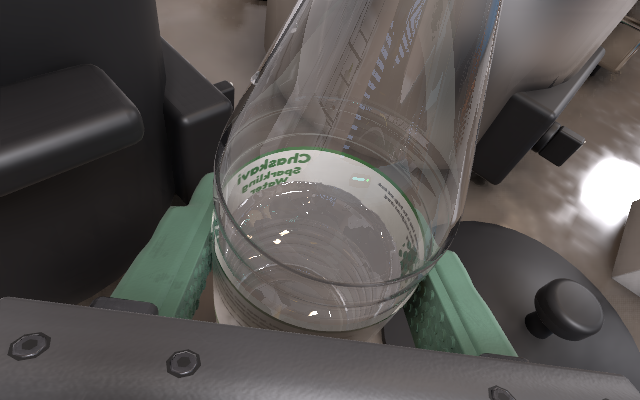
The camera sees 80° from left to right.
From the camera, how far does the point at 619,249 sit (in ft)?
0.984

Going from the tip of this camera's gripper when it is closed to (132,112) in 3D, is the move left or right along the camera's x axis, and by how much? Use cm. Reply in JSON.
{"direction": "left", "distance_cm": 4.9}

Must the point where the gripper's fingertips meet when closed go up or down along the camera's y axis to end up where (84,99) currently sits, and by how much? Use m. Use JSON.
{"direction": "up", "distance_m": 0.032}

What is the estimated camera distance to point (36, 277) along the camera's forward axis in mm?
159

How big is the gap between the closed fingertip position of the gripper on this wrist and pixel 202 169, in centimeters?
8.5

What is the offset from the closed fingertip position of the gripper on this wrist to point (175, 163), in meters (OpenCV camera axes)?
(-0.075, -0.024, 0.054)

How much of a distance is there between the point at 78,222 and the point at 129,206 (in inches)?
0.99

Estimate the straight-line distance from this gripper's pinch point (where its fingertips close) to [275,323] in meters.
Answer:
0.062

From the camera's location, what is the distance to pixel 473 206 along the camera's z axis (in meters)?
0.299

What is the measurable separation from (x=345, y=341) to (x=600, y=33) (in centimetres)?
27.5

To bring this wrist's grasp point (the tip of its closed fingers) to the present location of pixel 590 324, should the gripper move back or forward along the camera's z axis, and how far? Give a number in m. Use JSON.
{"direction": "forward", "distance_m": 0.032}

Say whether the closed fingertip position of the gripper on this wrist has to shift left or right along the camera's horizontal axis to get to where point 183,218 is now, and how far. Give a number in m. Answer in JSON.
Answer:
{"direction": "left", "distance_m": 0.036}

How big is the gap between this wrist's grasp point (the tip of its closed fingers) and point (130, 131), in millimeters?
71

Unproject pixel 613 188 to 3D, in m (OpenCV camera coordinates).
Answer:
(0.268, -0.010, 0.348)

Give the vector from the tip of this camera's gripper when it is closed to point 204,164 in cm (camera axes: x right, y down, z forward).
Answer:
(-5.9, -2.4, 5.4)

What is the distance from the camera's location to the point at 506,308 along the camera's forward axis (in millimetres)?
221

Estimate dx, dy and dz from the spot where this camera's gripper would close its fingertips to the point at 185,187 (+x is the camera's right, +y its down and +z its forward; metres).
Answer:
(-0.072, -0.012, 0.062)

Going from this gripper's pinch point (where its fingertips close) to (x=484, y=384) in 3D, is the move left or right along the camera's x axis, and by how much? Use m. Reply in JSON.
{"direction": "right", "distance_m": 0.031}

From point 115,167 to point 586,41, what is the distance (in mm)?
274

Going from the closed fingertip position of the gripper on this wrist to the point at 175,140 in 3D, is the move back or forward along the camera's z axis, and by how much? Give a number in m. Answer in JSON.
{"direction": "forward", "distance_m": 0.037}
